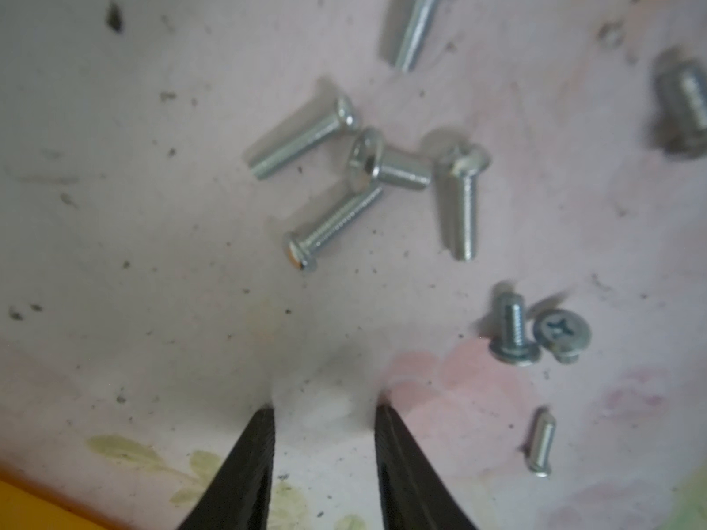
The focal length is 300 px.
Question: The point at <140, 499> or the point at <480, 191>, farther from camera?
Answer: the point at <140, 499>

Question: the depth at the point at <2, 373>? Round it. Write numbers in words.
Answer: seven centimetres

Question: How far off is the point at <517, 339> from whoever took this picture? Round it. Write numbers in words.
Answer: eight centimetres

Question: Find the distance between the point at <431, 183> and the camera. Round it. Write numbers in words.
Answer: six centimetres

